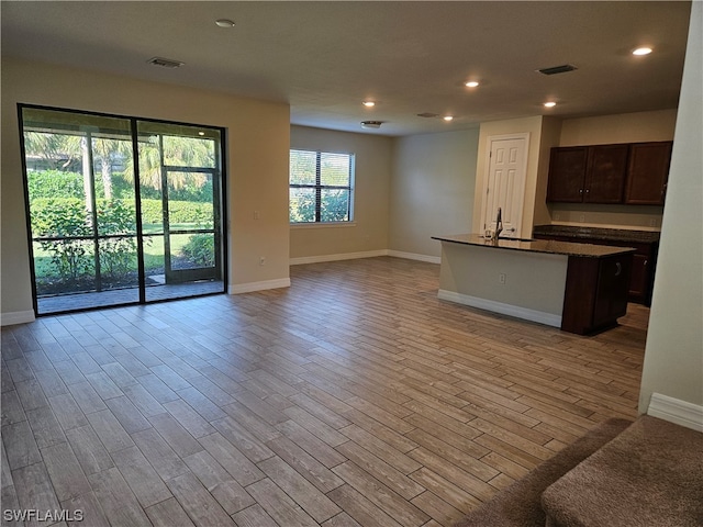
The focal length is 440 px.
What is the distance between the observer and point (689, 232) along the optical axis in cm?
203

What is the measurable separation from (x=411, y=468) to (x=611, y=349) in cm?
285

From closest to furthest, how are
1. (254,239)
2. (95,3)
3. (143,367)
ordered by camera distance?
(95,3) < (143,367) < (254,239)

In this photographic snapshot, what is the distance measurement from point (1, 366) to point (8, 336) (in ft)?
2.69

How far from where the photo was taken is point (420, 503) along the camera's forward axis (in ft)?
6.56

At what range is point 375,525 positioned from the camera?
73.2 inches

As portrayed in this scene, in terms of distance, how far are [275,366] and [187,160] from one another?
3283 millimetres

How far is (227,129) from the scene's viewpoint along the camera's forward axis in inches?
222

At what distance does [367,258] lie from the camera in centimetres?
955

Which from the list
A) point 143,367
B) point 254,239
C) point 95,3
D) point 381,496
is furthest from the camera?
point 254,239

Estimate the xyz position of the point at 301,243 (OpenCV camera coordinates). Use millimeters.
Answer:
(-981, -399, 8555)

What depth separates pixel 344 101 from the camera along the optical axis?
5750 millimetres

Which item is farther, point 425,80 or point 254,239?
point 254,239

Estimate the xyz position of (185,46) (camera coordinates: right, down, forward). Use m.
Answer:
(-1.40, -1.83, 3.67)

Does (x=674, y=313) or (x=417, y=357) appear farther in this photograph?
(x=417, y=357)

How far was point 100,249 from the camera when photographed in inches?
197

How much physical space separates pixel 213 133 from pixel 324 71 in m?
2.03

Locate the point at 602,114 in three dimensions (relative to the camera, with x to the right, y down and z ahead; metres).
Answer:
(3.64, -2.16, 6.32)

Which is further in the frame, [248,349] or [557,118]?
[557,118]

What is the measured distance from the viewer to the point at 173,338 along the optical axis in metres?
4.11

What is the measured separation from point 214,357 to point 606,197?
18.9ft

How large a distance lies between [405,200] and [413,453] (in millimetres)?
7571

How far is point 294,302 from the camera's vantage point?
561 cm
